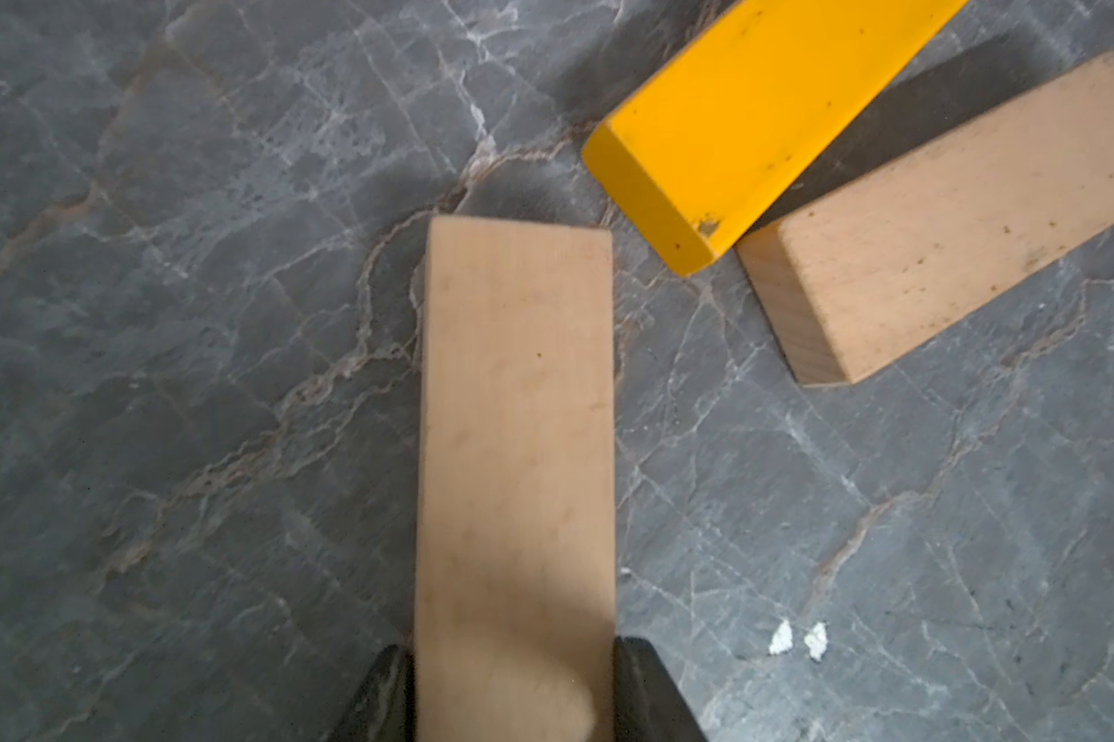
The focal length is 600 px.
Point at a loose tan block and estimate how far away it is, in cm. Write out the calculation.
Location: (959, 220)
Edges: (920, 147), (997, 295)
Apparent span = sqrt((997 - 920)^2 + (295 - 147)^2) = 167 px
Real span ≈ 2.8 cm
Distance from the camera = focal length * real span / apparent span = 600 * 2.8 / 167 = 10.1 cm
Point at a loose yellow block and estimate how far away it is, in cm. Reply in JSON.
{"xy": [795, 56], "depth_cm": 10.3}
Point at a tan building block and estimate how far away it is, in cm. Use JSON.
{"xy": [515, 545], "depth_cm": 8.4}
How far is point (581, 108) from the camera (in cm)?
11.0
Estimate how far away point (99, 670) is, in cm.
8.7
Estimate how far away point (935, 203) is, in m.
0.106
